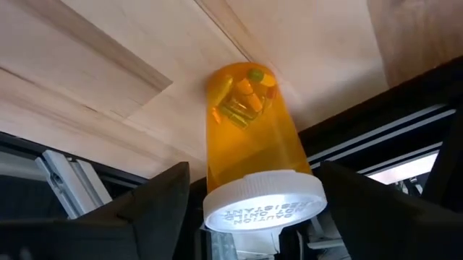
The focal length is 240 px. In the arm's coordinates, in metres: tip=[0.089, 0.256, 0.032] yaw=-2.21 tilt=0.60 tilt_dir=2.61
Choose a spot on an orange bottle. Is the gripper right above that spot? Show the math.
Orange bottle: pixel (252, 137)
Going straight down, the gripper lands at: (259, 169)
Offset right in the image ≈ -0.004 m
Offset up in the image ≈ 0.024 m
Image right, in the arm's axes = (cos(yaw), sin(yaw)) = (cos(-2.21), sin(-2.21)) = (-0.597, -0.803)
Image up, in the arm's axes = (-sin(yaw), cos(yaw)) = (0.803, -0.597)
Move = offset right * image right + offset up * image up = -0.004 * (-0.597, -0.803) + 0.024 * (0.803, -0.597) = (0.022, -0.011) m
Goal = tip + move = (0.089, 0.256) + (0.022, -0.011) = (0.111, 0.245) m
Length of the move = sqrt(0.022^2 + (-0.011)^2) = 0.025 m
Lined up (within 0.02 m)? 0.025 >= 0.02, so no
